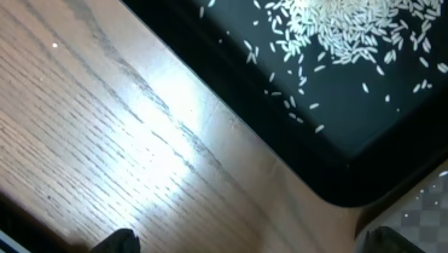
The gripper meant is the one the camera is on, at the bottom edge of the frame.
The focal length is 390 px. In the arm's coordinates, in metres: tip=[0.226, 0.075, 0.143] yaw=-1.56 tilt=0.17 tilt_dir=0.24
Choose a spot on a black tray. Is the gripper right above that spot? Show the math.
Black tray: at (379, 147)
Where the gripper would land: (258, 94)
Gap right in the picture: about 0.076 m
Gap up in the picture: about -0.031 m
Picture right, in the arm's axes = (cos(yaw), sin(yaw)) = (cos(-1.56), sin(-1.56)) = (0.011, -1.000)
Picture up, in the arm's axes = (-sin(yaw), cos(yaw)) = (1.000, 0.011)
Move = gap right * picture right + gap up * picture up = 0.076 * (0.011, -1.000) + (-0.031) * (1.000, 0.011) = (-0.030, -0.076) m
Goal = tip + move = (0.226, 0.075) + (-0.030, -0.076) = (0.196, -0.001) m
Length of the move = sqrt((-0.030)^2 + (-0.076)^2) = 0.082 m
Lined up (within 0.02 m)? 0.082 >= 0.02, so no
